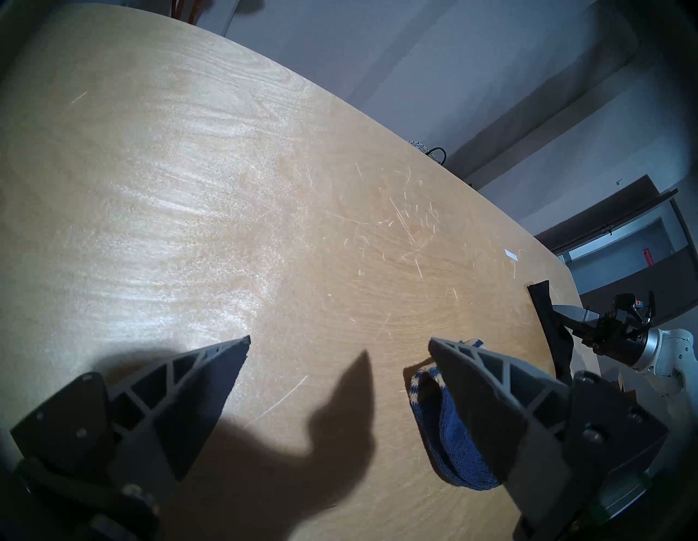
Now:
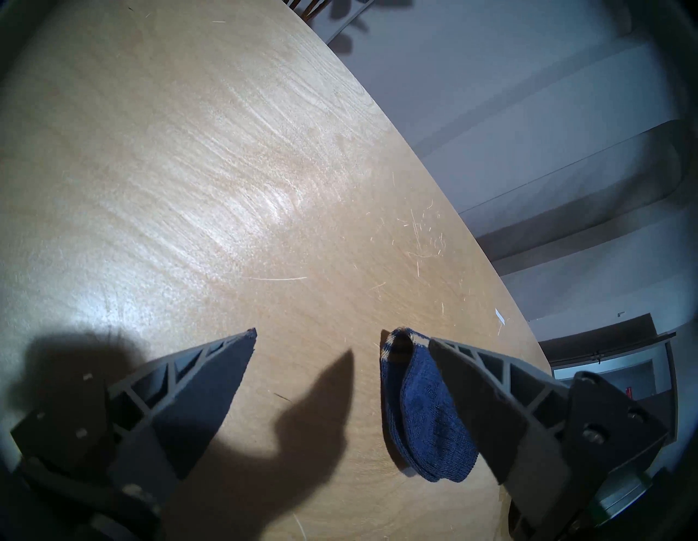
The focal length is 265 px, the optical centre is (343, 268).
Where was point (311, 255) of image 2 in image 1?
[303, 345]
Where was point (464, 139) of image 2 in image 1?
[414, 54]
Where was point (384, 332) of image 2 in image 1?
[405, 370]
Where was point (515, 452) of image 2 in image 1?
on the gripper
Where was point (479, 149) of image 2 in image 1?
[433, 59]
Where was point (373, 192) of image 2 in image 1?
[342, 209]
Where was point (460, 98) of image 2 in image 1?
[395, 12]
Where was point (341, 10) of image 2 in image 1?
out of view
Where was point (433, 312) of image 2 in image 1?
[446, 306]
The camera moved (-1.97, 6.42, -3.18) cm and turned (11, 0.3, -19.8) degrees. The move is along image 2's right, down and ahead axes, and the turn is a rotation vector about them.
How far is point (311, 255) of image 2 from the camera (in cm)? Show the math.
Match in image 1: (303, 345)
Lens distortion: small
With the camera's turn undone = (303, 345) rotated by (-11, -0.3, 19.8) degrees = (264, 383)
Disparity in y = 383 - 255 = 128 px
Pixels from centre = 383 - 268 = 115 px
Depth = (focal length · move down - pixels from centre · move ahead) / disparity = (265 · 6.42 - 115 · (-3.18)) / 128 = (1701.3 - (-365.7)) / 128 = 2067 / 128 = 16.1 cm
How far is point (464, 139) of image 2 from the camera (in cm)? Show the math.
Match in image 1: (414, 54)
Lens distortion: too large to triangulate
Estimated depth ≈ 137.8 cm
